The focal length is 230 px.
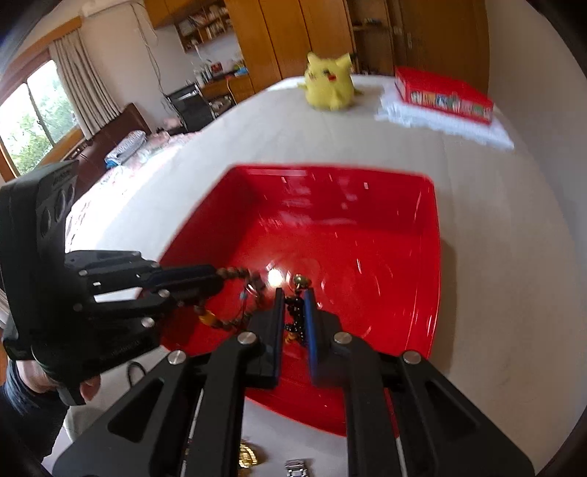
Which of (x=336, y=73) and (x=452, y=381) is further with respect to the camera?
(x=336, y=73)

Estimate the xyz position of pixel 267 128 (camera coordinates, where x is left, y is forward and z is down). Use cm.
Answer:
(6.6, 49.0, -26.9)

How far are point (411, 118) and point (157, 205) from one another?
566mm

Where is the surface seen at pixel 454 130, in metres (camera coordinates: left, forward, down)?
(-0.342, 0.350, -0.237)

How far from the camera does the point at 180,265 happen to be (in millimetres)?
229

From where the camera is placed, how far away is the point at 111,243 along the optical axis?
0.37 meters

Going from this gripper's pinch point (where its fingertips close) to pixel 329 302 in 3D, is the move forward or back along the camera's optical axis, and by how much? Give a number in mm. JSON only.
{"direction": "forward", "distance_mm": 77}

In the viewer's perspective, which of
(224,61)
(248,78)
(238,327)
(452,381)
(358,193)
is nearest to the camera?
(452,381)

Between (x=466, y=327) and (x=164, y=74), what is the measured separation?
3392 millimetres

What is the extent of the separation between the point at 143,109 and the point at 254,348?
119.02 inches

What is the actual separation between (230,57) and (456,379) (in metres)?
3.46

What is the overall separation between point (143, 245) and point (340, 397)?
36.9cm

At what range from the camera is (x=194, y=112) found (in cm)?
193.0

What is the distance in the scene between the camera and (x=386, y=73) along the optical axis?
1.55m

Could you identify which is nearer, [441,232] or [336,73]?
[441,232]

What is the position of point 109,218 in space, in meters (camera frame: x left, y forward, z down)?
(1.252, 1.137, -0.146)

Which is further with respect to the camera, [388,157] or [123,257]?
[388,157]

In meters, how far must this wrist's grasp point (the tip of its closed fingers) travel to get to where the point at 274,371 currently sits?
0.07

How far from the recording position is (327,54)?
1408 millimetres

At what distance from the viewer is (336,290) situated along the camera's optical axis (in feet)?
0.70

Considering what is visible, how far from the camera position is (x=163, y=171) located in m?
0.50

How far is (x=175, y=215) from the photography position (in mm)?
353

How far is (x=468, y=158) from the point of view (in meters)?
0.30

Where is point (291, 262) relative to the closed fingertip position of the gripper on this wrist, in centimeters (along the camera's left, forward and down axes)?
(0.5, 11.4, -1.3)

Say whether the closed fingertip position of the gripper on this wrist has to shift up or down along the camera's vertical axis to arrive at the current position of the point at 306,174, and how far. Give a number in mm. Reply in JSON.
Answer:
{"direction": "up", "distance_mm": 111}

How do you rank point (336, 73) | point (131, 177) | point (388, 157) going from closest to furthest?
1. point (388, 157)
2. point (336, 73)
3. point (131, 177)

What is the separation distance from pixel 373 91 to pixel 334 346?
29.49 inches
